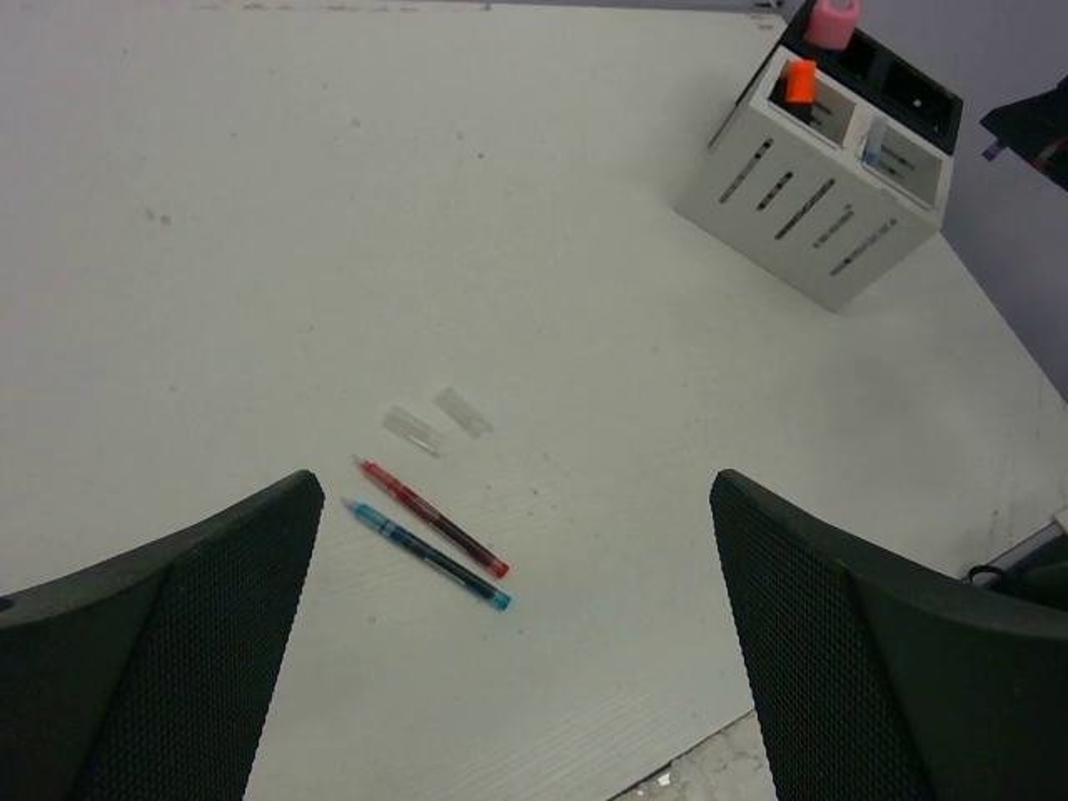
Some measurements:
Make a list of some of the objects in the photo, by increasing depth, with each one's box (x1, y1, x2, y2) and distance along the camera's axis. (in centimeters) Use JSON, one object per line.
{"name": "blue pen", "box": [342, 499, 511, 611], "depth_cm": 40.3}
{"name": "red pen", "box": [354, 456, 509, 577], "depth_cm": 41.5}
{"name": "clear plastic pen cap", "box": [382, 406, 444, 457], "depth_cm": 44.3}
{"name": "clear plastic pen cap", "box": [436, 387, 494, 439], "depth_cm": 46.1}
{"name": "orange object", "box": [786, 60, 818, 103], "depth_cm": 55.2}
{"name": "white organizer box", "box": [676, 47, 953, 310], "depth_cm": 56.2}

